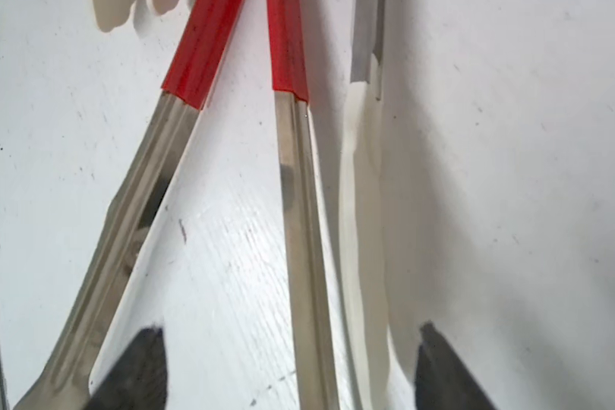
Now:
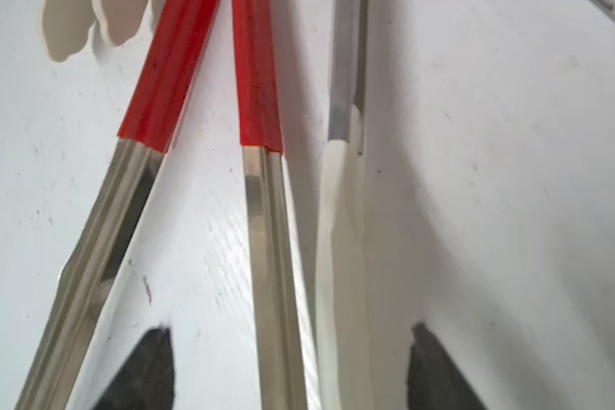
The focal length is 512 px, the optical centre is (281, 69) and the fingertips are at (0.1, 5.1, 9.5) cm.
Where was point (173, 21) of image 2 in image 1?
out of view
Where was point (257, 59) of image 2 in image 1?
[287, 20]
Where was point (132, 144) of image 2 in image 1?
[172, 99]
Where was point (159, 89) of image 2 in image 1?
[198, 49]
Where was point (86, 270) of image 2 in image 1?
[129, 209]
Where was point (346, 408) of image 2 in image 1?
[365, 317]
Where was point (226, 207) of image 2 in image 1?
[256, 155]
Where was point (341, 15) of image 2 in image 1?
out of view
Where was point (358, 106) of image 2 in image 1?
[377, 56]
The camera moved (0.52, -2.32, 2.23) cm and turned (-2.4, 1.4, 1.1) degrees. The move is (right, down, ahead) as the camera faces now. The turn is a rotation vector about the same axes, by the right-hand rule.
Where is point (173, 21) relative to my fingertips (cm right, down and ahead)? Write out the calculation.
Match in image 1: out of view, so can't triangulate
Estimated depth ≈ 19.6 cm
Right of the camera = (x - centre x) · depth / focal length = (173 - 281) · 19.6 / 512 = -4.1 cm
Down from the camera = (y - centre y) · depth / focal length = (21 - 69) · 19.6 / 512 = -1.8 cm
Offset = (right, down, depth) - fingertips = (-4.1, -1.8, 19.6) - (0.1, 5.1, 9.5) = (-4.2, -6.9, 10.1) cm
If I closed now, would that point be between the fingertips? no
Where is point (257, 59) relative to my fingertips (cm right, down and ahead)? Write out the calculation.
Match in image 1: (287, 20)
Lens distortion: small
With the camera's turn undone = (287, 20) rotated by (2.4, -1.4, -1.1) degrees = (273, -2)
Disparity in y = -2 - 59 = -61 px
Pixels from centre = -2 - 69 = -71 px
Depth = (focal length · move down - pixels from centre · move ahead) / disparity = (512 · (-2.32) - (-71) · 2.23) / (-61) = (-1187.84 - (-158.33)) / (-61) = -1029.51 / (-61) = 16.9 cm
Right of the camera = (x - centre x) · depth / focal length = (257 - 281) · 16.9 / 512 = -0.8 cm
Down from the camera = (y - centre y) · depth / focal length = (59 - 69) · 16.9 / 512 = -0.3 cm
Offset = (right, down, depth) - fingertips = (-0.8, -0.3, 16.9) - (0.1, 5.1, 9.5) = (-0.9, -5.4, 7.4) cm
If I closed now, would that point be between the fingertips? no
